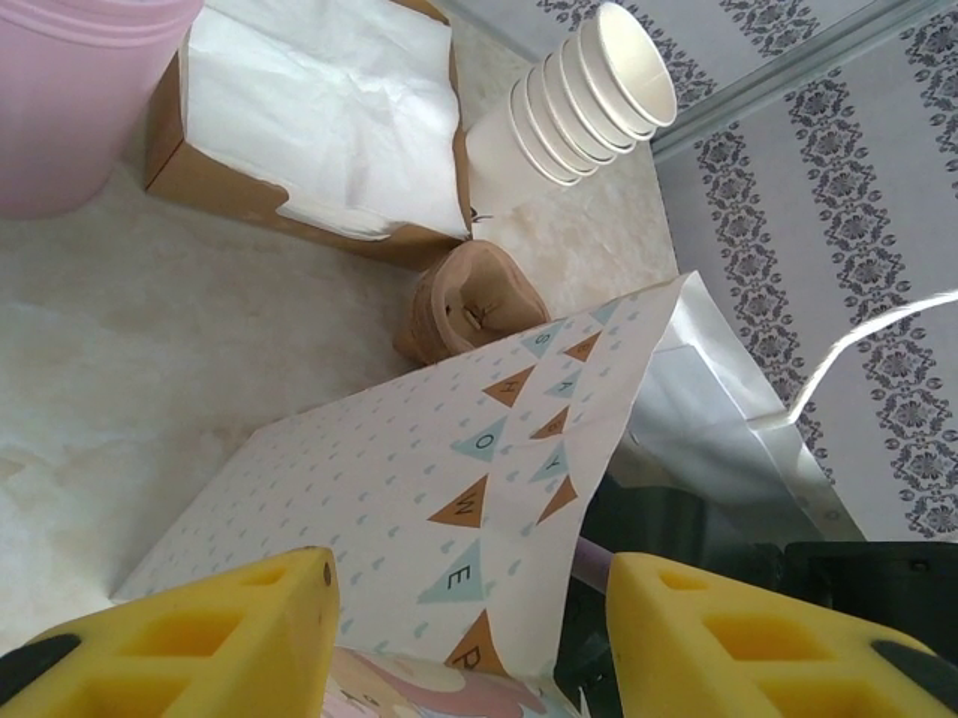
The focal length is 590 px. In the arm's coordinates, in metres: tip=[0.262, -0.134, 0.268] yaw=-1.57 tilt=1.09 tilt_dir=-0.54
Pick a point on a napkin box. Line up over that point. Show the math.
Napkin box: pixel (184, 175)
Going straight down, the gripper lands at: (71, 598)
Error right in the picture ≈ -0.006 m, after correcting for the viewing angle (in raw pixels, the point is right of the landing spot)
Error up in the picture ≈ 0.212 m
Picture right, in the arm's axes = (cos(yaw), sin(yaw)) = (cos(-1.57), sin(-1.57)) = (0.001, -1.000)
Picture up, in the arm's axes = (-sin(yaw), cos(yaw)) = (1.000, 0.001)
Move = error right × picture right + error up × picture up = -0.006 × (0.001, -1.000) + 0.212 × (1.000, 0.001) = (0.212, 0.006) m
Goal = tip + move = (0.262, -0.134) + (0.212, 0.006) = (0.474, -0.128) m
Distance to move = √(0.212² + 0.006²) = 0.212 m
Lined up before moving (within 0.02 m)? 0.212 ≥ 0.02, so no
